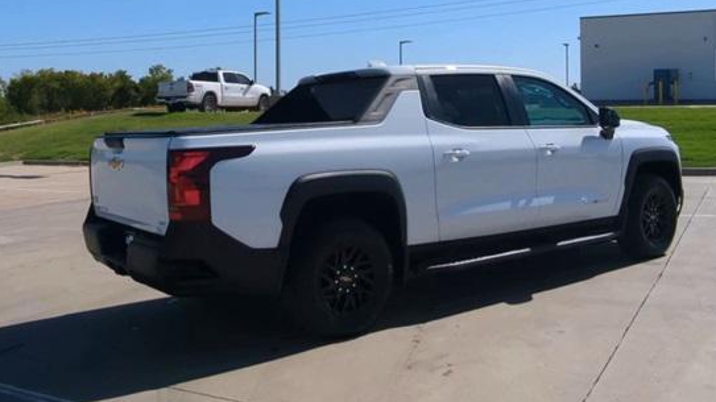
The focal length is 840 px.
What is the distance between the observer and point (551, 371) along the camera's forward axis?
4.92 meters

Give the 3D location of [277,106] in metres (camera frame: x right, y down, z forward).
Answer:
(-0.69, -0.82, 7.23)

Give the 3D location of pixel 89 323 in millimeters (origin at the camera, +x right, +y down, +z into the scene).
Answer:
(-2047, 934, 6446)

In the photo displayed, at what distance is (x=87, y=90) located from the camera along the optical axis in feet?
188

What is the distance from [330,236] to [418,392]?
4.16ft

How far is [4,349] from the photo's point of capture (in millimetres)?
5877

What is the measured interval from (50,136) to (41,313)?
80.0ft

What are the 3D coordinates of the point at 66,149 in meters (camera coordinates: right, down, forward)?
(-8.82, -1.56, 25.64)

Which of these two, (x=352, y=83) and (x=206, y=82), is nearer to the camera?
(x=352, y=83)

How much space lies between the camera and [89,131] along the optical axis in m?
30.1

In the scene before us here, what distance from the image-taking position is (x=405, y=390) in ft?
15.5

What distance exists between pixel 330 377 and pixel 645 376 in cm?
182

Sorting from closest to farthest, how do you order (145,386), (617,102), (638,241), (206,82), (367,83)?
(145,386) → (367,83) → (638,241) → (206,82) → (617,102)

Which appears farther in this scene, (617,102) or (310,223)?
(617,102)

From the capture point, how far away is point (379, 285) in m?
5.75

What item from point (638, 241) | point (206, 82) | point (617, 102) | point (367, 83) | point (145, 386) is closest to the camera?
point (145, 386)

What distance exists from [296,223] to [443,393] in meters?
1.44

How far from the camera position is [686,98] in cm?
4800

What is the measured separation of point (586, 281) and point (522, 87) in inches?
68.0

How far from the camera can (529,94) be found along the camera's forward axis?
6.87 metres

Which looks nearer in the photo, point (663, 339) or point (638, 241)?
point (663, 339)

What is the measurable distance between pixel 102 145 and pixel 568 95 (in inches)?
151

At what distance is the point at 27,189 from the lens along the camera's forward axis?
681 inches
